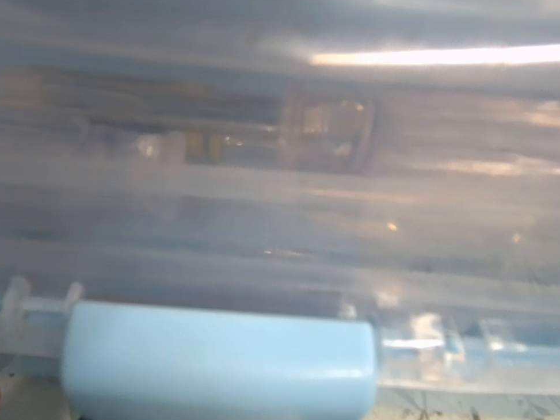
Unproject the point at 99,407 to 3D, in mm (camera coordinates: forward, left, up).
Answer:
(55, 27, -27)

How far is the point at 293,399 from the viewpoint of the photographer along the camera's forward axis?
5.6 cm

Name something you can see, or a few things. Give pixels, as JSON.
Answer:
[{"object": "blue latch", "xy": [217, 374]}]

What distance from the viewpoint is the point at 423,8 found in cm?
6.6

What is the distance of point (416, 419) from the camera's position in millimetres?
147

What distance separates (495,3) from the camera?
0.067 m

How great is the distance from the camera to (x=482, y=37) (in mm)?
67

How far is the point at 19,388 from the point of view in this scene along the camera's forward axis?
11.9cm

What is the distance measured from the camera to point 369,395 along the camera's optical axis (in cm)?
5.8

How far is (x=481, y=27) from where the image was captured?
0.219ft

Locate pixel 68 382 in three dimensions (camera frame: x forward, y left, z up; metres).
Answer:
(0.050, 0.029, -0.022)
